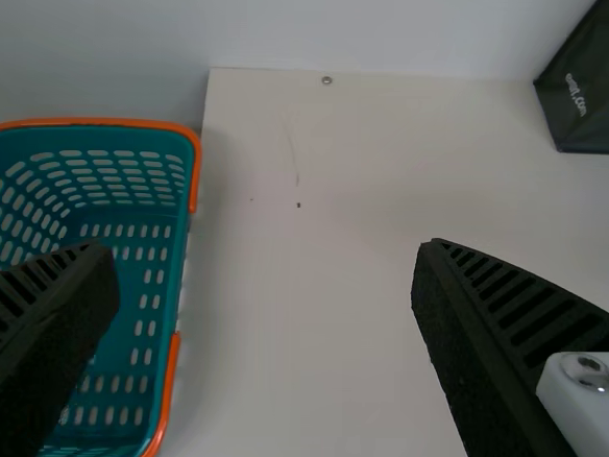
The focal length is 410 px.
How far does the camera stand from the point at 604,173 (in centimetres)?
55.5

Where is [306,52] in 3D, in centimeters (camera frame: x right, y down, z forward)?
(0.2, -24.7, 56.2)

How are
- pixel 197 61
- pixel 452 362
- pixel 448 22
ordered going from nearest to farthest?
1. pixel 452 362
2. pixel 448 22
3. pixel 197 61

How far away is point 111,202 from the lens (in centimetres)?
60.3

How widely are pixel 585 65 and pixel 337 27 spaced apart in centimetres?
32.4

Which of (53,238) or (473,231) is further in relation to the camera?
(53,238)

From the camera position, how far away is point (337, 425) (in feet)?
1.311

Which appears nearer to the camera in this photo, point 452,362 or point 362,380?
point 452,362

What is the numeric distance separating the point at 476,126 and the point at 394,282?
0.269 m

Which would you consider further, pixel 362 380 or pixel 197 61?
pixel 197 61

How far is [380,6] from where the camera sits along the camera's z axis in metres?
0.503

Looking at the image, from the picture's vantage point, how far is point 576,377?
6.3 cm

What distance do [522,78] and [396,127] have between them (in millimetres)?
234

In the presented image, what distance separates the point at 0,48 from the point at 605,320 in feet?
2.320

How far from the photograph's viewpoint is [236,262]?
461 millimetres

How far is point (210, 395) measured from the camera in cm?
40.1

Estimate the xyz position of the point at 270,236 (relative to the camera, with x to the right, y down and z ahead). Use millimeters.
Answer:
(-40, 9, 477)

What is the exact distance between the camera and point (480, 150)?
0.555m

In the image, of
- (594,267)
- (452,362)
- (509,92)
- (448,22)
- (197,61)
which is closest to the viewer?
(452,362)

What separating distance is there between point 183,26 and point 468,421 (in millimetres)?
561

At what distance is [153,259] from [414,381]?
0.395 metres

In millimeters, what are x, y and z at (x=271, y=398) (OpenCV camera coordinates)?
(-33, 167, 405)

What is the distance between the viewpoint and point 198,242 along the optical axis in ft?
1.533
